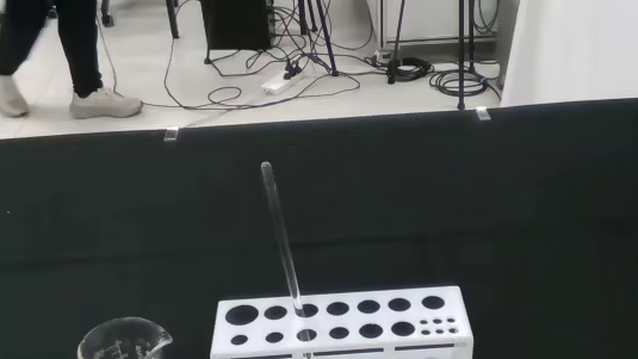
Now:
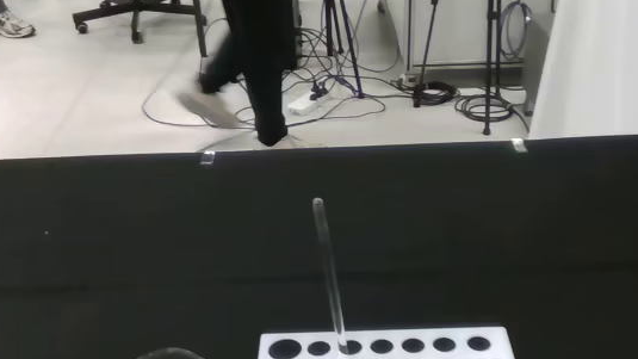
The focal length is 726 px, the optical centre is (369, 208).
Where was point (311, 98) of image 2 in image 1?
[285, 77]
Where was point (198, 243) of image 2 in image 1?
[161, 218]
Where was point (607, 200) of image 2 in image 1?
[567, 164]
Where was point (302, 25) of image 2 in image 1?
[274, 4]
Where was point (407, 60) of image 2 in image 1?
[380, 36]
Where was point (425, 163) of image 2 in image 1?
[389, 134]
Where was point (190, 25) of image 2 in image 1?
[161, 7]
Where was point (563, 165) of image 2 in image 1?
[525, 131]
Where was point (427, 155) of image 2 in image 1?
[391, 126]
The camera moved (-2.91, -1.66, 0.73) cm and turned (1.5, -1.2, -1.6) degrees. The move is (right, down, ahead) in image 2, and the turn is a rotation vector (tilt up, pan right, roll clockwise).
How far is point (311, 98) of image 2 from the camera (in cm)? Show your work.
Same point in image 1: (285, 77)
Lens distortion: small
Corrected for the turn = (285, 77) rotated by (-1.5, 1.2, 1.6) degrees = (304, 95)
Shift in x = 304 - 311 = -7 px, too small to triangulate
Estimated depth ~ 305.4 cm
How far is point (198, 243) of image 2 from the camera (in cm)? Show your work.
Same point in image 1: (161, 218)
Lens distortion: small
Corrected for the turn = (161, 218) rotated by (-1.5, 1.2, 1.6) degrees = (177, 231)
Shift in x = 177 - 198 = -21 px
Pixels from centre = 177 - 369 = -192 px
Depth = (focal length * move right - pixels from centre * move ahead) / shift = (726 * (-2.91) - (-192) * 0.73) / (-21) = (-2112.66 - (-140.16)) / (-21) = -1972.5 / (-21) = 93.9 cm
